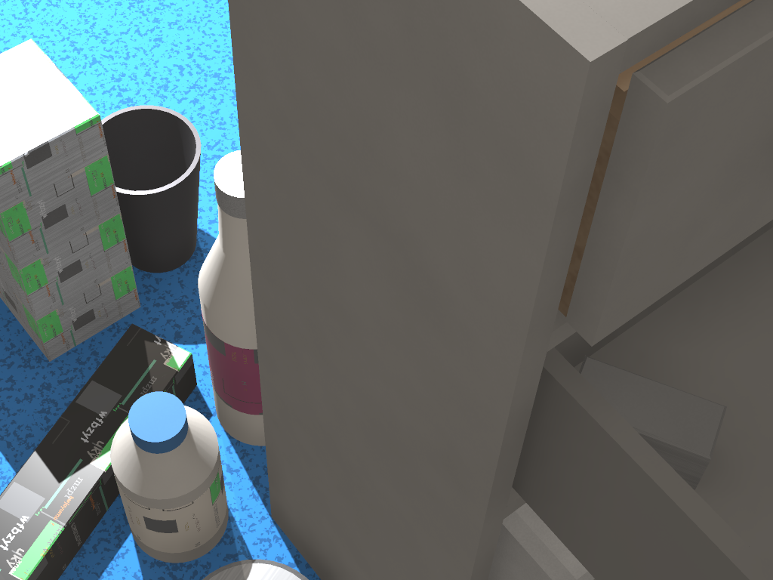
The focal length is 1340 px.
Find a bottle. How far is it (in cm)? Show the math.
Position in the image: (170, 479)
Opposite edges: (117, 485), (221, 468)
Span in pixels = √((221 - 117)² + (485 - 468)²) = 105 px
Physical span ≈ 5.6 cm
Distance = focal length × physical span / span in pixels = 1340 × 5.6 / 105 = 71.5 cm
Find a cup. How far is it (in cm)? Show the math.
Position in the image: (153, 163)
Opposite edges: (145, 105), (179, 266)
Span in pixels = √((179 - 145)² + (266 - 105)²) = 165 px
Physical span ≈ 11.2 cm
Distance = focal length × physical span / span in pixels = 1340 × 11.2 / 165 = 91.0 cm
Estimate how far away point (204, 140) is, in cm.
96.8
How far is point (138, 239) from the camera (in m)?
0.863
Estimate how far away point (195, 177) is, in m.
0.837
